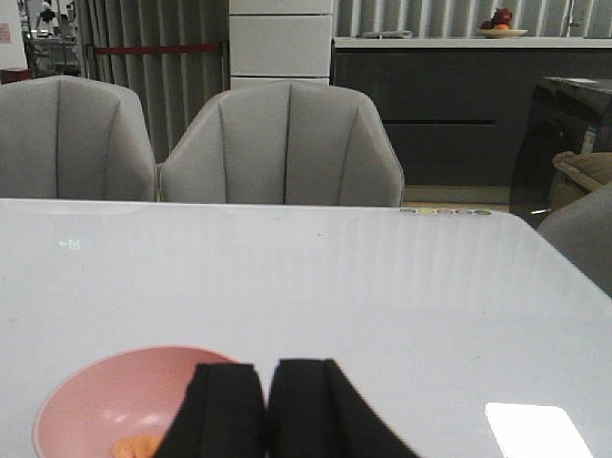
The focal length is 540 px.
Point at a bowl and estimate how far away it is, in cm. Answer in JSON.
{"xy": [127, 394], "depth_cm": 41.1}
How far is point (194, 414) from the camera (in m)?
0.097
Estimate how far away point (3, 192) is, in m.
1.208
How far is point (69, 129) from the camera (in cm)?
122.9
